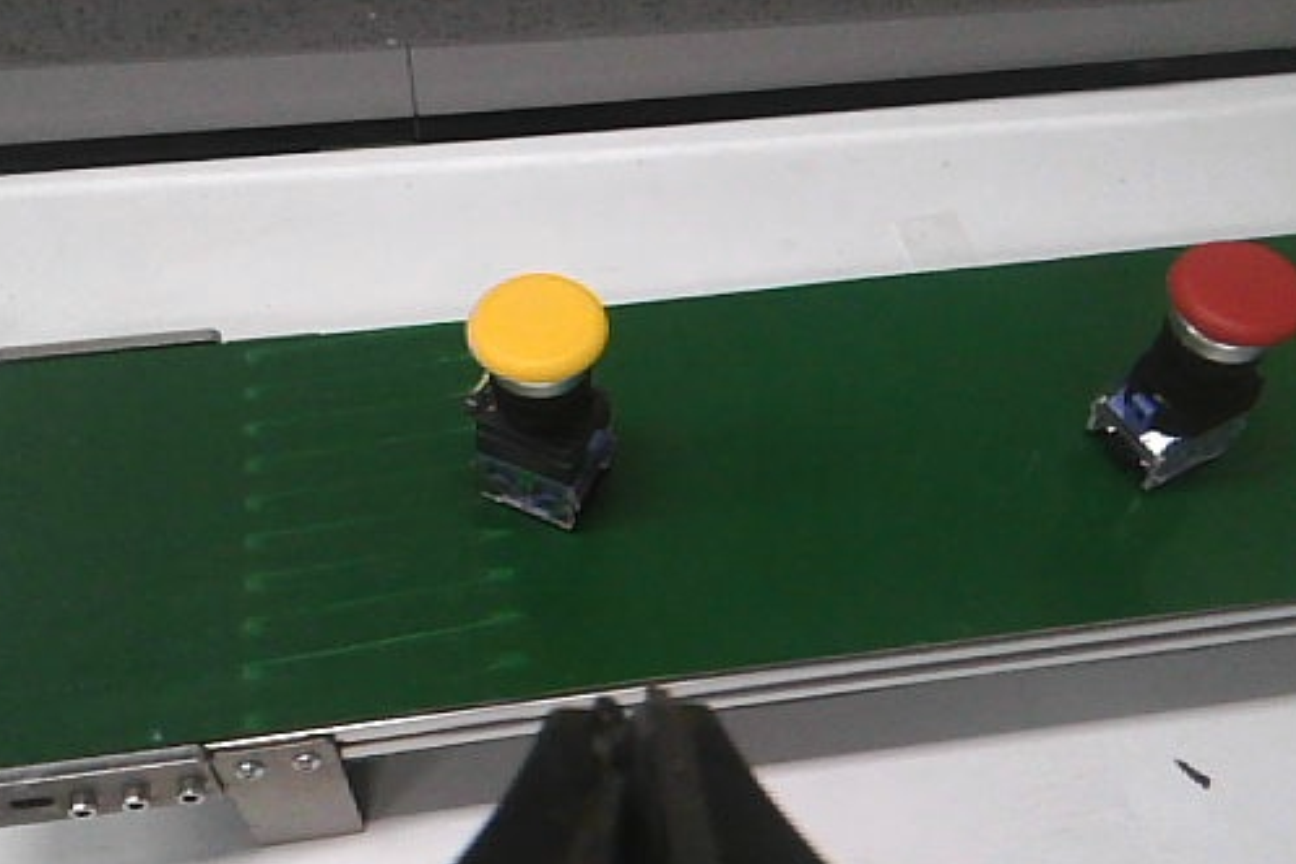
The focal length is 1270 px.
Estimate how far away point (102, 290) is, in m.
0.536
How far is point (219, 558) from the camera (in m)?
0.384
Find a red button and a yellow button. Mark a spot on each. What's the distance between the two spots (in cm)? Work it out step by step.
Red button: pixel (1240, 292), depth ≈ 36.1 cm
Yellow button: pixel (540, 321), depth ≈ 34.0 cm
Difference in the image plane ≈ 19.6 cm
Depth difference = 36.1 − 34.0 = 2.1 cm
Straight-line distance = √(difference in the image plane² + depth difference²) = √(19.6² + 2.1²) = 19.7 cm
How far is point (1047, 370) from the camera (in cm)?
43.5
